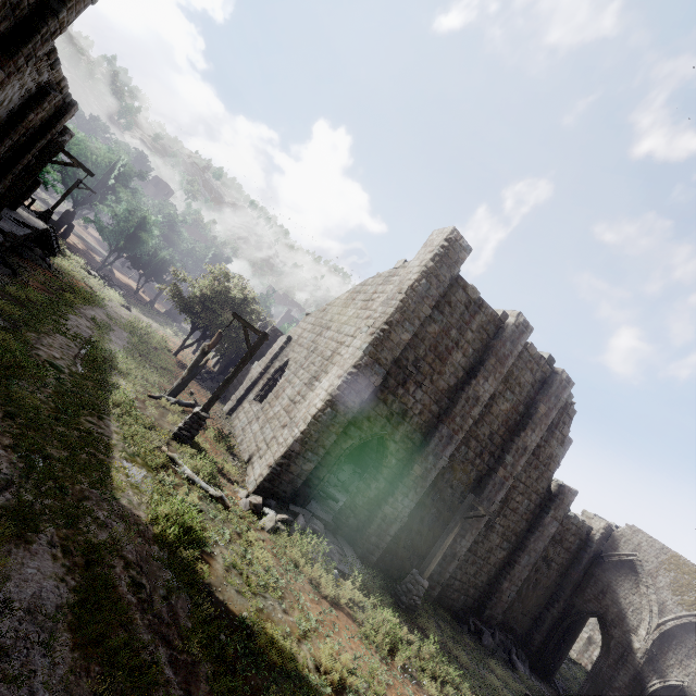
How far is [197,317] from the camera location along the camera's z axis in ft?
84.6

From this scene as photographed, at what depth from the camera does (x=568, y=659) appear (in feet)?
100

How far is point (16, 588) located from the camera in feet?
14.2

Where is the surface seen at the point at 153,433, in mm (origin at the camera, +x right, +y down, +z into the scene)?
(-6140, 2700, 11008)

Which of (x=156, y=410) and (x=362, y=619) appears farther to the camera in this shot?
(x=156, y=410)

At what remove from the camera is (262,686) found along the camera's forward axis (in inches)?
216

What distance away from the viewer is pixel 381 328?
12789 millimetres

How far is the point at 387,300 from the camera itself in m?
13.7

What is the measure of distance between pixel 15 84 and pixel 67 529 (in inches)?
550

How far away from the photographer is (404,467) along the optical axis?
1460cm

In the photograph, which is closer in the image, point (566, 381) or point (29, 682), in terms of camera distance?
point (29, 682)

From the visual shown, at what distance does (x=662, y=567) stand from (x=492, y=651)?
11.3 metres

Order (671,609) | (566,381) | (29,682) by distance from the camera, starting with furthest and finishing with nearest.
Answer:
(671,609) → (566,381) → (29,682)

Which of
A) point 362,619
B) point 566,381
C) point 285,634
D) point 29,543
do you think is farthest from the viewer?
point 566,381

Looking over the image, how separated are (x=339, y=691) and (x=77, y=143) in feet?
191

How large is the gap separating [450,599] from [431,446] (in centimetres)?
867

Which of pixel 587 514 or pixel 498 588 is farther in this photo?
pixel 587 514

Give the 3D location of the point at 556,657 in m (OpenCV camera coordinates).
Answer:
(11.53, 17.13, 19.27)

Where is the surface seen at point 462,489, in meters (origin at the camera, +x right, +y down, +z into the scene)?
(5.31, 6.56, 16.09)

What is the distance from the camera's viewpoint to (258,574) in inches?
314

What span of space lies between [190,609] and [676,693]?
85.4ft

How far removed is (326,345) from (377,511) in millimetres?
7532

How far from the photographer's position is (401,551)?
1519 centimetres
